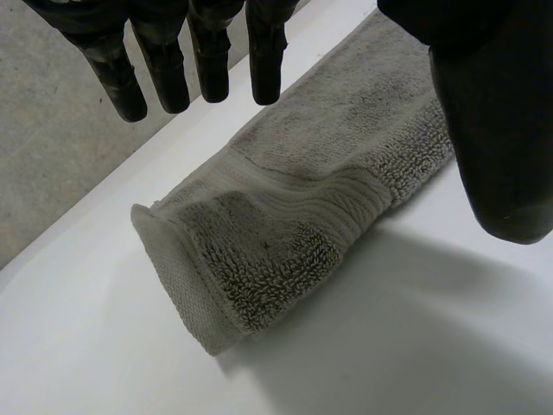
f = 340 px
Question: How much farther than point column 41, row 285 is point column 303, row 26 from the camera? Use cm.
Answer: That's about 20.4 centimeters.

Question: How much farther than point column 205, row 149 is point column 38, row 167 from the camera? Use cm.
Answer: That's about 15.2 centimeters.

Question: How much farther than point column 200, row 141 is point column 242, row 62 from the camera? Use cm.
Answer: That's about 21.7 centimeters.

